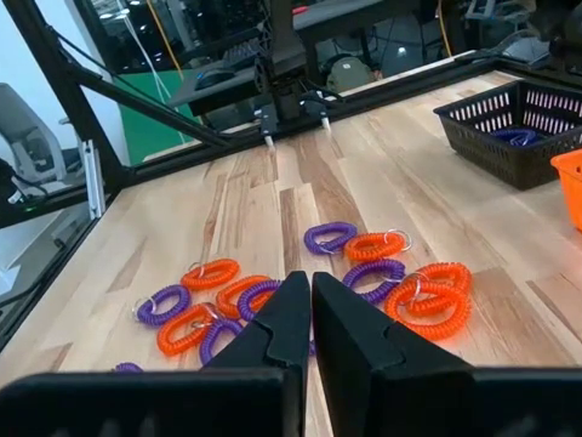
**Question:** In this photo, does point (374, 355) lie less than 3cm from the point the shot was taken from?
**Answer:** No.

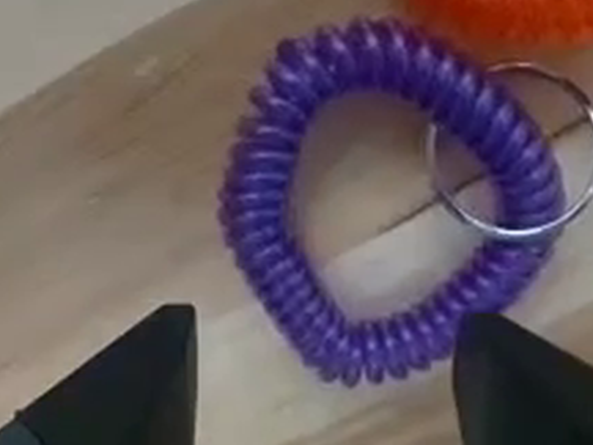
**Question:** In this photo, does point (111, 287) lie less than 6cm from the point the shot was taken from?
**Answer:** No.

